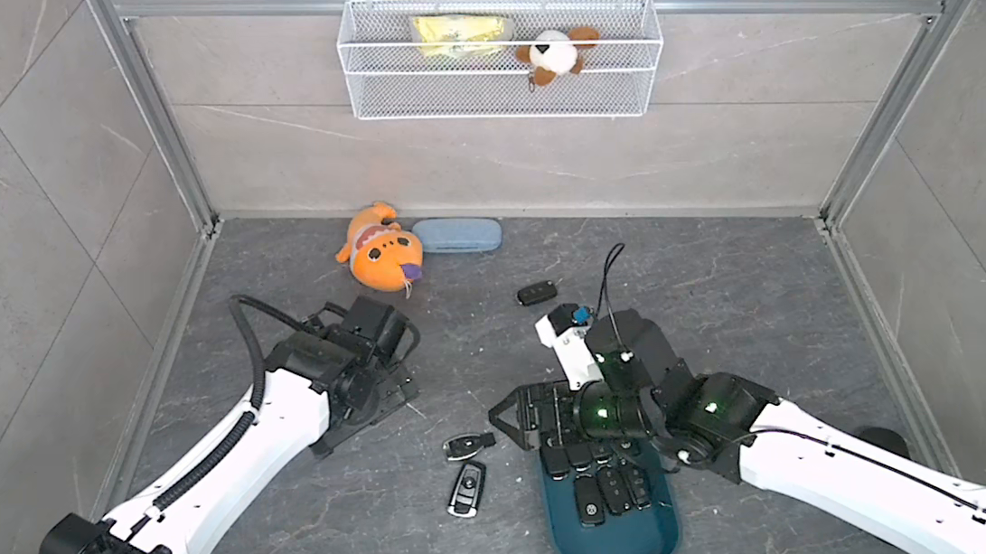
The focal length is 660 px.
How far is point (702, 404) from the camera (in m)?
0.57
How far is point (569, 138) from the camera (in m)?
1.15
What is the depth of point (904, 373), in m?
1.07
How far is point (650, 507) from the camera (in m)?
0.87
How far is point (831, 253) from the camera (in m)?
1.21
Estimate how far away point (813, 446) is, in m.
0.51
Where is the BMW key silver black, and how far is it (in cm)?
(468, 484), 88.6 cm
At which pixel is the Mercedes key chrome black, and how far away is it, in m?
(464, 446), 0.928 m
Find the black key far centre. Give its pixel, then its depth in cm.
(542, 291), 110.5 cm
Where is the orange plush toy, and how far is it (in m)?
(384, 255), 1.062 m
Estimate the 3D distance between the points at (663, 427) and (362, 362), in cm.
27.7
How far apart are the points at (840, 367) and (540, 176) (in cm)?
58.7
